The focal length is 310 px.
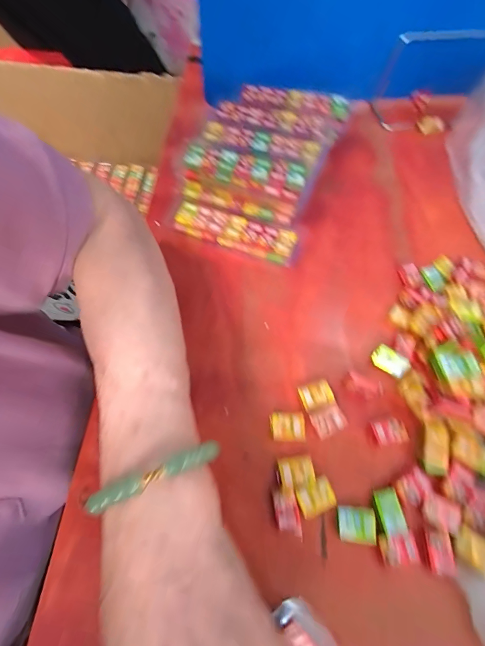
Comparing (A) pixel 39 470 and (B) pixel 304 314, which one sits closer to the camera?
(A) pixel 39 470

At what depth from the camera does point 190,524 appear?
6.03 inches

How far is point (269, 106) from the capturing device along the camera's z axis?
0.355 metres

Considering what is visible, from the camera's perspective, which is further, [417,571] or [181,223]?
[181,223]

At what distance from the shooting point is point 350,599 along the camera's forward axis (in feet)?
0.674

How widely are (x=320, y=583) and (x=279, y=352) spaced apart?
6.41 inches

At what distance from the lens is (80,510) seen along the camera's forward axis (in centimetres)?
21.9

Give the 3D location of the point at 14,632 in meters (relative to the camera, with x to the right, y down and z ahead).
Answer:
(-0.161, 0.218, 0.216)

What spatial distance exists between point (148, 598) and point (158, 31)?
4.443 feet

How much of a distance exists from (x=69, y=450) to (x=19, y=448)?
4.6 centimetres

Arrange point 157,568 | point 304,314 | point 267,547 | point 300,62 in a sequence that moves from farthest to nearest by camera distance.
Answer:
point 300,62 > point 304,314 > point 267,547 > point 157,568

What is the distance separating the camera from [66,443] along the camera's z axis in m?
0.236

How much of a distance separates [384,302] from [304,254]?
3.55 inches

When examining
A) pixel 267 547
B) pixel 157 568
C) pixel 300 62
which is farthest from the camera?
pixel 300 62

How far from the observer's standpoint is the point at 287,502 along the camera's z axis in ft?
0.712

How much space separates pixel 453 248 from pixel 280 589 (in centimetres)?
33.6

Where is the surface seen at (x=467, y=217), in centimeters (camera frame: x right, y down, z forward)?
(24.2, -11.4, 33.7)

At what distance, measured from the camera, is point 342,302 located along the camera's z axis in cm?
29.5

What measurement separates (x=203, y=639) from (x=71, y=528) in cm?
12.8

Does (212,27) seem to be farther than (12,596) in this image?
Yes

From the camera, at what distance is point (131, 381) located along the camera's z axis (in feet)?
0.573

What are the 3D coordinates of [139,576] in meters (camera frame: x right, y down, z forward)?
(-0.048, 0.119, 0.145)

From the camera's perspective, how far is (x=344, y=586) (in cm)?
20.7
